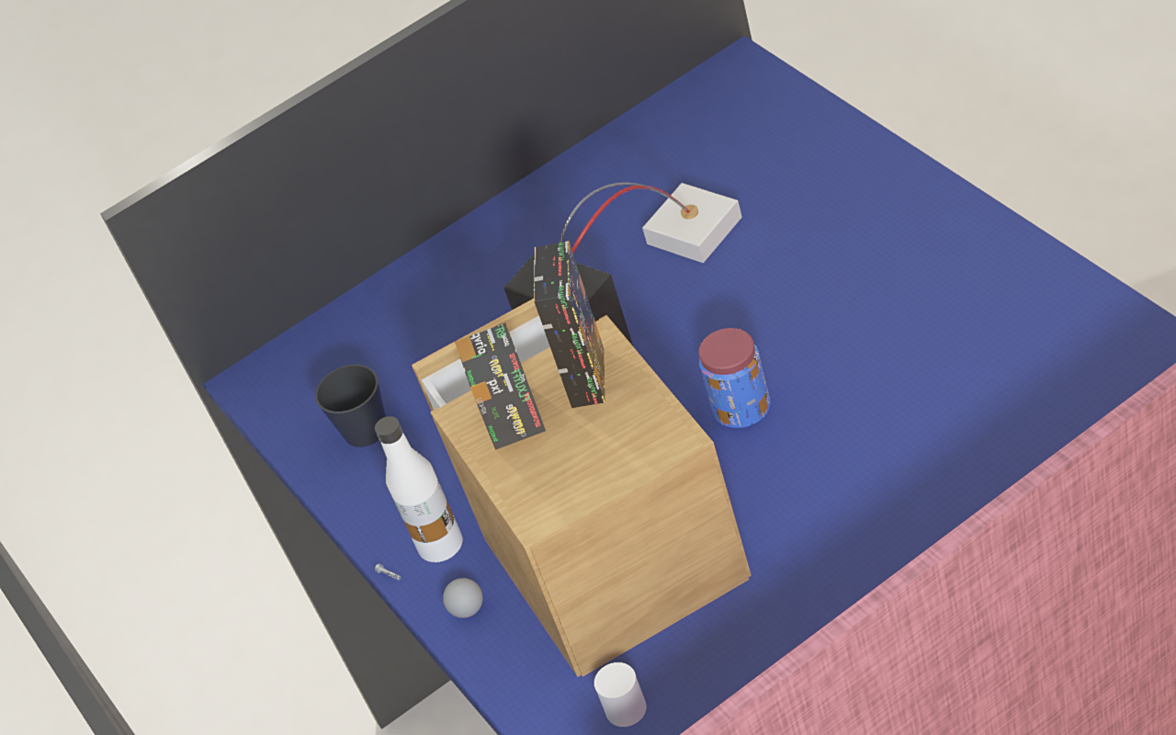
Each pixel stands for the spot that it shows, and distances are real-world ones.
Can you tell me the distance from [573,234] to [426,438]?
1.340 feet

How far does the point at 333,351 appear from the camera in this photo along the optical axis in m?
2.94

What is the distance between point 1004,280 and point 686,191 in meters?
0.48

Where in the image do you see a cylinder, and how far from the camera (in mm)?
(620, 695), 2348 mm

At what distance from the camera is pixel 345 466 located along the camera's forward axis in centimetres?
277.9

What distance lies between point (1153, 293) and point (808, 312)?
132.2cm

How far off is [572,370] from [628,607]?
291mm

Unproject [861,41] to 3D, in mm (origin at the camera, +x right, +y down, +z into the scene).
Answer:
(604, -719, 4555)

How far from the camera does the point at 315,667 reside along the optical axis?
12.160 feet

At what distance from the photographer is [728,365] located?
2580mm

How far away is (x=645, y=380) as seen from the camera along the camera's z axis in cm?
241.1

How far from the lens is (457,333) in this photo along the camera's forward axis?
114.42 inches

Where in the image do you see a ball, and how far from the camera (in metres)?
[462,597], 2.520 metres

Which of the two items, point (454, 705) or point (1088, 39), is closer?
point (454, 705)

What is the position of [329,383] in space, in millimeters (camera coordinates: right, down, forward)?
(-349, 22, 2787)

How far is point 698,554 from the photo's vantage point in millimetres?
2420

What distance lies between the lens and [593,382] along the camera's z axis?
2376mm

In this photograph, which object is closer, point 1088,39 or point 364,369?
point 364,369

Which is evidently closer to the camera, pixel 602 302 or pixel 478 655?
pixel 478 655
